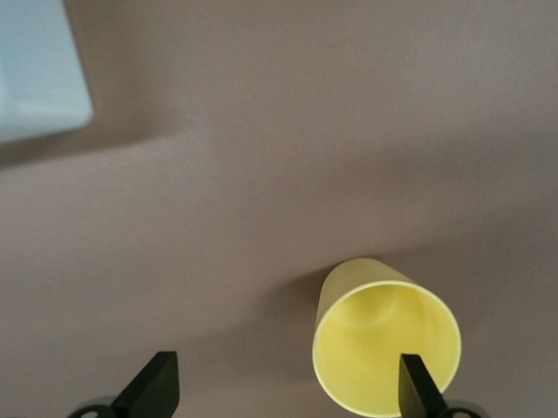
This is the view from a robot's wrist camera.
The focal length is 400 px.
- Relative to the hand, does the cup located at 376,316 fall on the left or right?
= right
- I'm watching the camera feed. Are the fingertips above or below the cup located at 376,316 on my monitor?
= below
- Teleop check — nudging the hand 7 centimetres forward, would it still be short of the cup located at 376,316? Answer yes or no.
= yes
